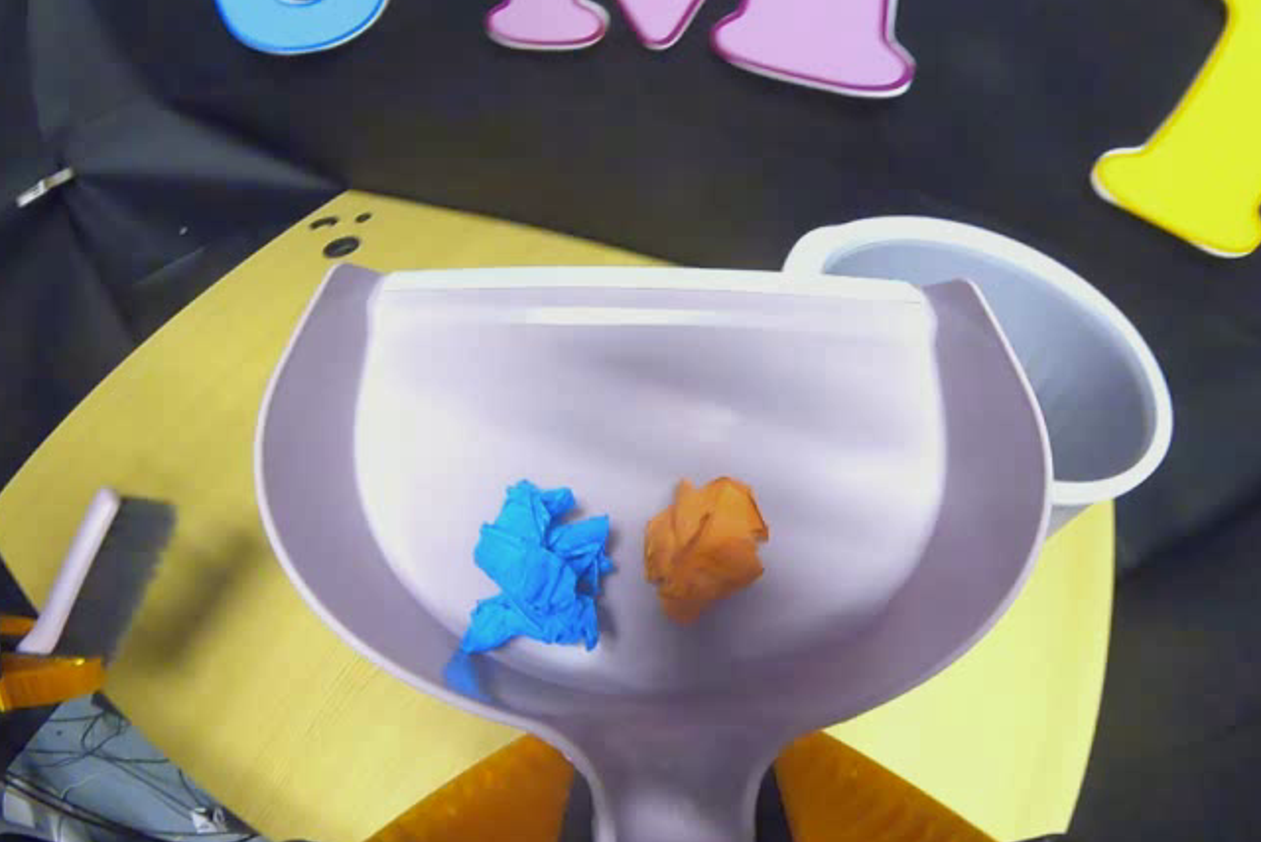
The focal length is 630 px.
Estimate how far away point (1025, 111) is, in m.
0.33
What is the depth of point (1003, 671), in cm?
39.3
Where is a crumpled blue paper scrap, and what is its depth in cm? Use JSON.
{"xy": [532, 566], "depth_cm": 15.8}
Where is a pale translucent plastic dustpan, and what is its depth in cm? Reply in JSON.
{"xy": [668, 426], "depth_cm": 18.6}
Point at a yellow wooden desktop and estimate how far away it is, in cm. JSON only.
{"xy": [196, 622], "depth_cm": 40.2}
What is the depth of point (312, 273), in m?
0.70
